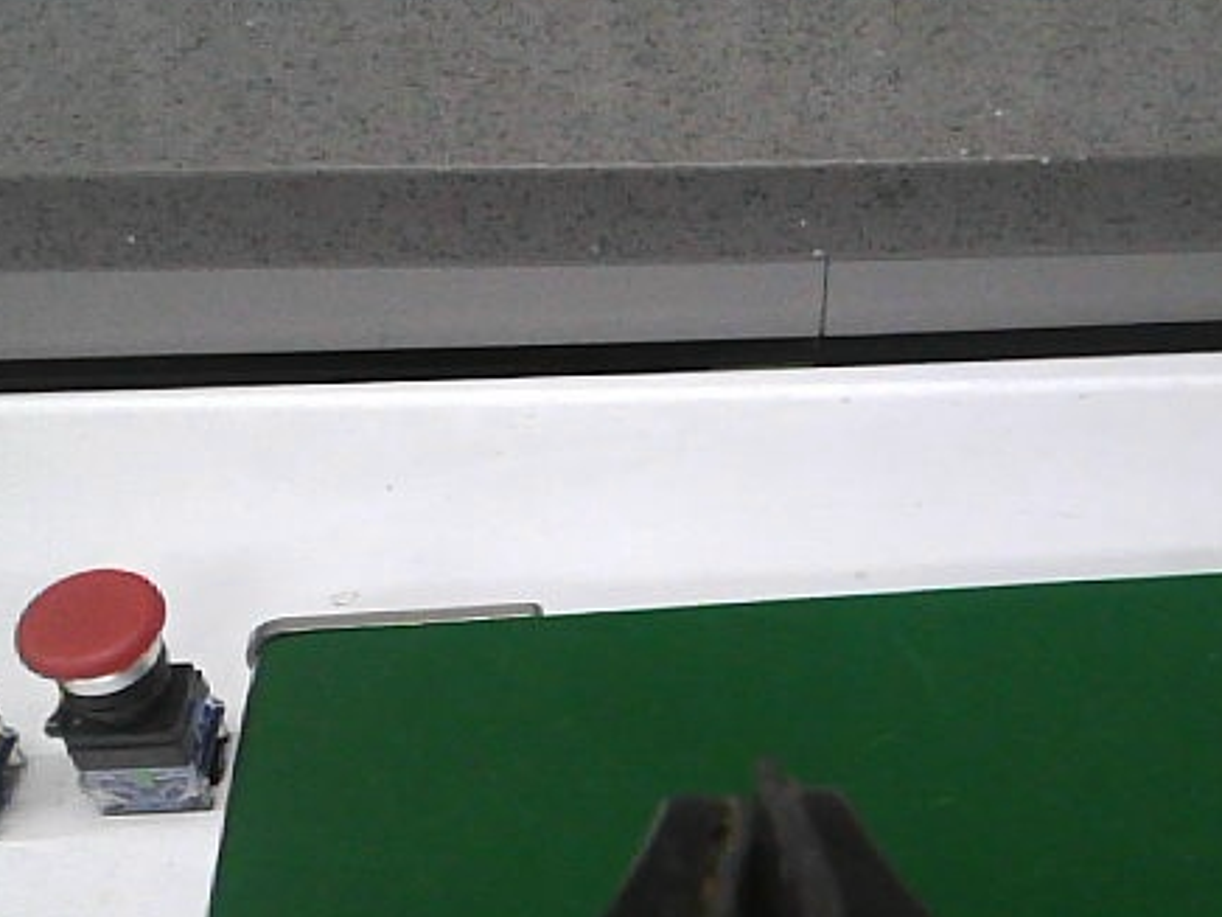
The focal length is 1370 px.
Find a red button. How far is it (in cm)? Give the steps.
Location: (91, 623)
Edges: (18, 625), (161, 625)
Apparent size = 161 - 18 = 143 px
Physical size ≈ 3.7 cm
Depth = focal length * physical size / apparent size = 1370 * 3.7 / 143 = 35.4 cm
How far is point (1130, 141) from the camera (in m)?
0.508
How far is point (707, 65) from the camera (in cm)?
54.2
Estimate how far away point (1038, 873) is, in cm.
33.3
